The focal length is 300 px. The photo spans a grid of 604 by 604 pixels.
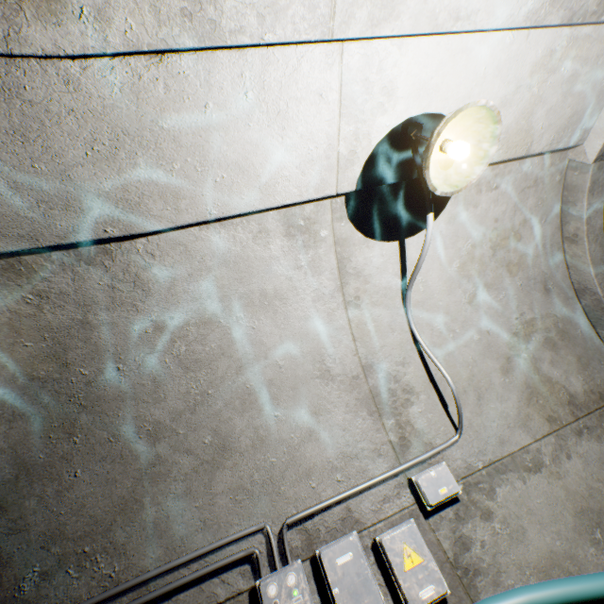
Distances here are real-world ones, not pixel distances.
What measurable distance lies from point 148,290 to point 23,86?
1.14m

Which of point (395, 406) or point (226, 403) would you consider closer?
point (226, 403)

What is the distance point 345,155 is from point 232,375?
175cm

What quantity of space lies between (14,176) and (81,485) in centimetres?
188

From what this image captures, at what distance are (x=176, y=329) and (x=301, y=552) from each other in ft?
5.72

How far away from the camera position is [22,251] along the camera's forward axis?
5.65 feet

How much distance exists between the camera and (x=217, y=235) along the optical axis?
81.4 inches

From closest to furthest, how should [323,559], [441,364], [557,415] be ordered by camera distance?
[323,559] → [441,364] → [557,415]

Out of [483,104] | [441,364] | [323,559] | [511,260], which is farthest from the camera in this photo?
[511,260]

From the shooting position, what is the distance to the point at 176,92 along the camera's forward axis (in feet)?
4.78

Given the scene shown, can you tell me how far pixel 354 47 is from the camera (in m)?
1.61

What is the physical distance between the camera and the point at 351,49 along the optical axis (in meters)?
1.61

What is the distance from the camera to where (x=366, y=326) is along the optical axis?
2.59m

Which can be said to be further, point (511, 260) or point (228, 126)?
point (511, 260)

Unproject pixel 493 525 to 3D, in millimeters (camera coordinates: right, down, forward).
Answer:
(1365, 1594, 2156)

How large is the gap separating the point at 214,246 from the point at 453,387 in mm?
2094

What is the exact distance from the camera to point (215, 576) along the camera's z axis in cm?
193

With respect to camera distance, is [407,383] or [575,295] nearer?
[407,383]

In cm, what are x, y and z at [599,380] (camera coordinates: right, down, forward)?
(281, 74, 285)

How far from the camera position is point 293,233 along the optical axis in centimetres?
225

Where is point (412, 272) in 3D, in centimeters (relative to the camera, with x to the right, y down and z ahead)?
(88, -24, 241)

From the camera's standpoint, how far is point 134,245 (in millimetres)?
1917

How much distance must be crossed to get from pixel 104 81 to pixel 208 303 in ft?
4.34
